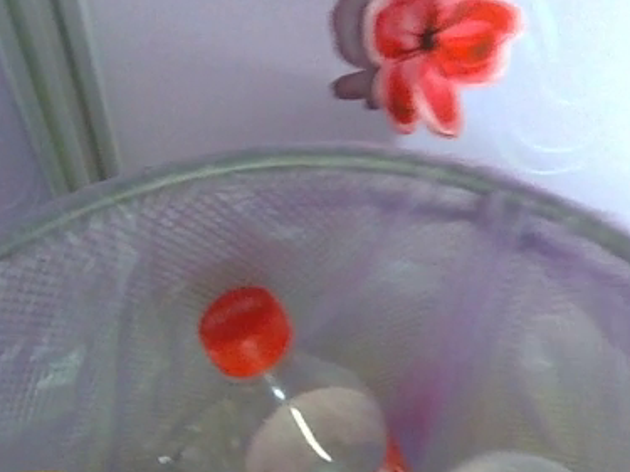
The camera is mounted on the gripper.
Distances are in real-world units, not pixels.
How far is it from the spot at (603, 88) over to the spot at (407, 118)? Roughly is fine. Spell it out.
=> Ten centimetres
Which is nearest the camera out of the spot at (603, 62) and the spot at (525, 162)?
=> The spot at (603, 62)
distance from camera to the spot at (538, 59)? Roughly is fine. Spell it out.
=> Thirty-one centimetres
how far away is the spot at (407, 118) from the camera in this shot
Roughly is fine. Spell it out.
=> Thirty-six centimetres
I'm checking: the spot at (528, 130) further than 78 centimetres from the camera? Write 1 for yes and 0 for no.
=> 0
